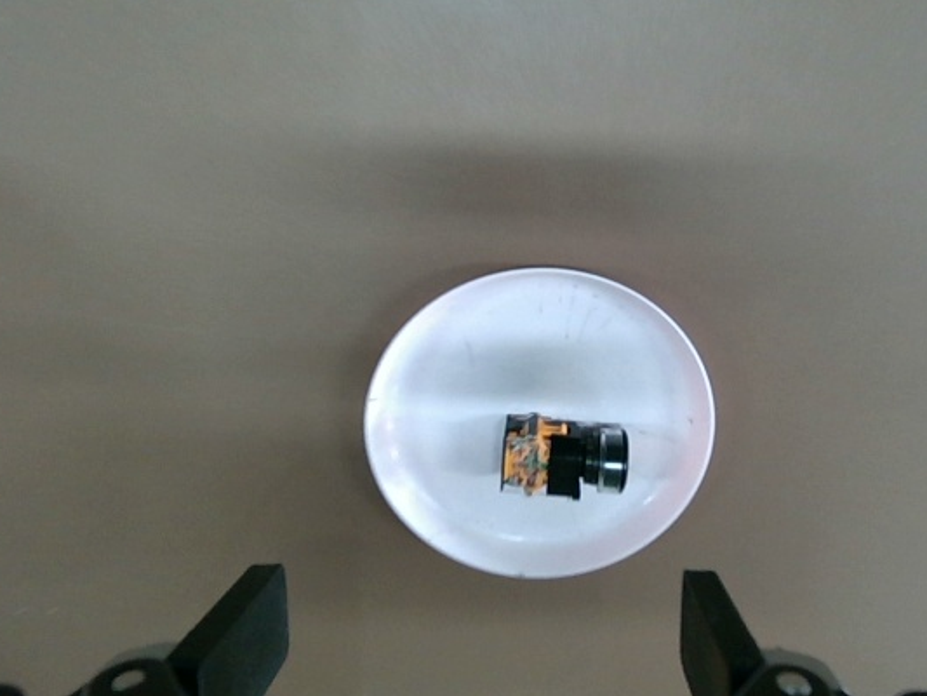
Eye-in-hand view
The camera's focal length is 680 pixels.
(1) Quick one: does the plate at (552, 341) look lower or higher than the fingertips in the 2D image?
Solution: Higher.
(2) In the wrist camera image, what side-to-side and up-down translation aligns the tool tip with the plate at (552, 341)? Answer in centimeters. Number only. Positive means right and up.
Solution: +2.2, +3.6
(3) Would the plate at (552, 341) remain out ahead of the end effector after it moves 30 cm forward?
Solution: No.
